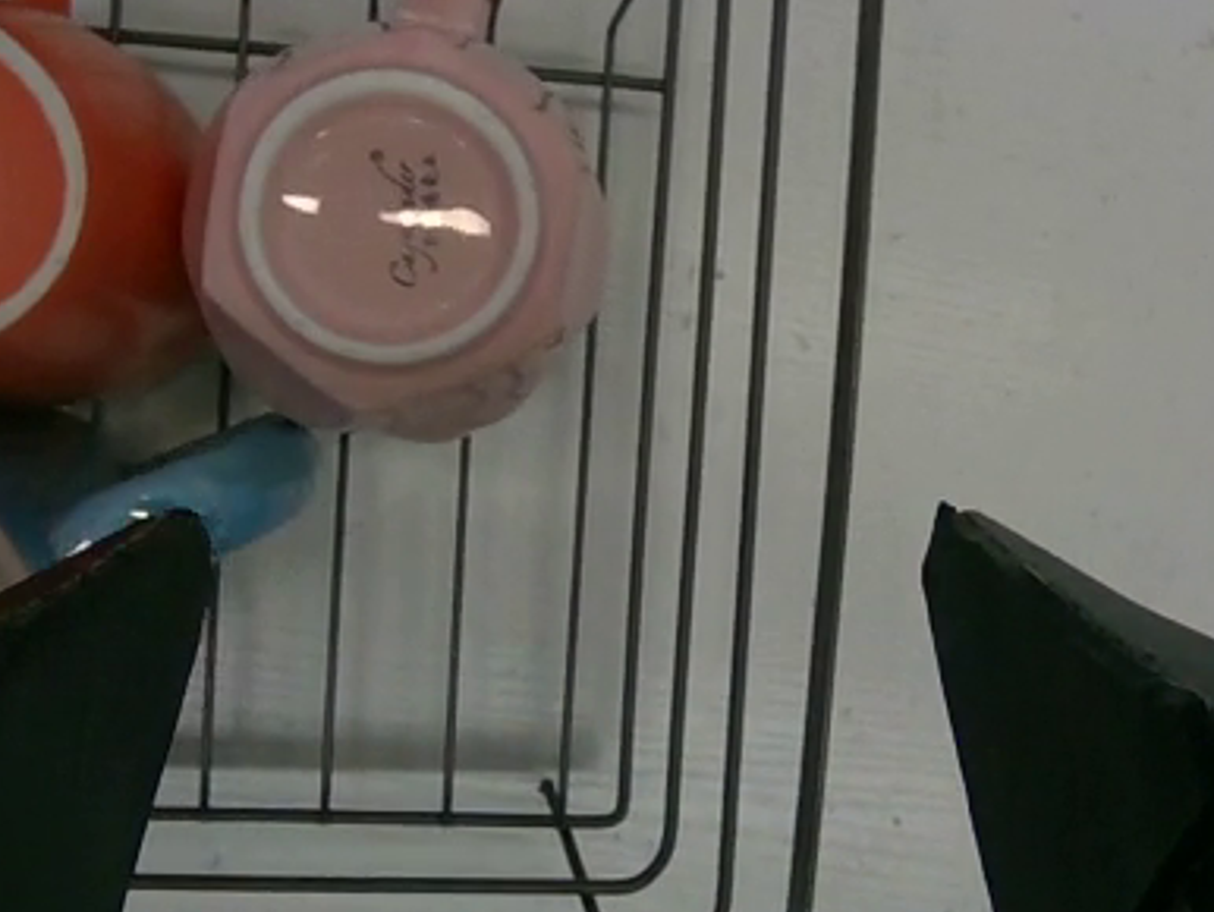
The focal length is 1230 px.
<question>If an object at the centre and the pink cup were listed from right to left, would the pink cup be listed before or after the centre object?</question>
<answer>after</answer>
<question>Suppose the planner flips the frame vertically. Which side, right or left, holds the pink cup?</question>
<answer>left</answer>
